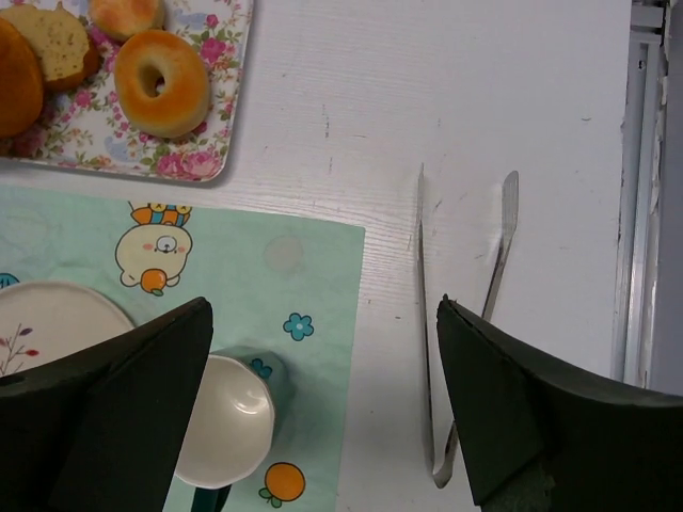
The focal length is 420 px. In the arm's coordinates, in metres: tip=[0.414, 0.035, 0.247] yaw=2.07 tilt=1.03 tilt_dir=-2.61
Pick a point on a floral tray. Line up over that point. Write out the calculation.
Floral tray: at (81, 130)
Where the gripper would land: (346, 317)
Gap right in the picture ~ -0.261 m
Gap up in the picture ~ 0.177 m
Picture right, in the arm's axes = (cos(yaw), sin(yaw)) = (cos(2.07), sin(2.07)) = (-0.479, 0.878)
Picture up, in the arm's axes = (-sin(yaw), cos(yaw)) = (-0.878, -0.479)
Move = gap right * picture right + gap up * picture up = -0.261 * (-0.479, 0.878) + 0.177 * (-0.878, -0.479) = (-0.030, -0.314) m
Target = tip + move = (0.414, 0.035) + (-0.030, -0.314) = (0.384, -0.279) m
Length of the move = sqrt((-0.030)**2 + (-0.314)**2) = 0.315 m
Lined up before moving (within 0.02 m)? 0.315 >= 0.02, so no
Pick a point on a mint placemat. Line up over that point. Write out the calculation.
Mint placemat: at (279, 277)
Where the gripper would land: (346, 317)
Gap right in the picture ~ -0.062 m
Gap up in the picture ~ 0.035 m
Picture right, in the arm's axes = (cos(yaw), sin(yaw)) = (cos(2.07), sin(2.07)) = (-0.479, 0.878)
Picture up, in the arm's axes = (-sin(yaw), cos(yaw)) = (-0.878, -0.479)
Move = gap right * picture right + gap up * picture up = -0.062 * (-0.479, 0.878) + 0.035 * (-0.878, -0.479) = (-0.001, -0.071) m
Target = tip + move = (0.414, 0.035) + (-0.001, -0.071) = (0.413, -0.036) m
Length of the move = sqrt((-0.001)**2 + (-0.071)**2) = 0.071 m
Lined up before moving (within 0.02 m)? 0.071 >= 0.02, so no
